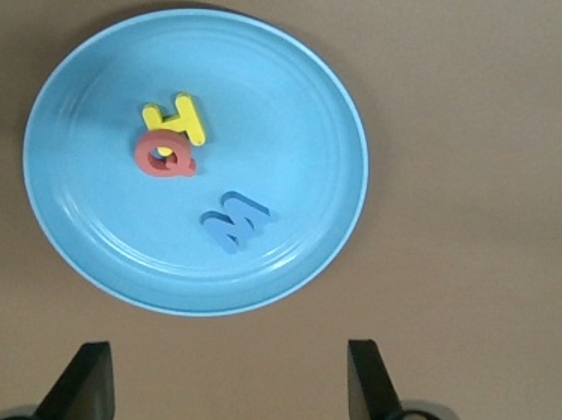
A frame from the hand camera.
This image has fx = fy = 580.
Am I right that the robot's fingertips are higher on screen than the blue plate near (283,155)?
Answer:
no
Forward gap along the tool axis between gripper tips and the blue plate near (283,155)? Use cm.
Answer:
19.6 cm
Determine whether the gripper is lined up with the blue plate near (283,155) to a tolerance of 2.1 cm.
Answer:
no
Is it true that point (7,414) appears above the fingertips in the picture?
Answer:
no
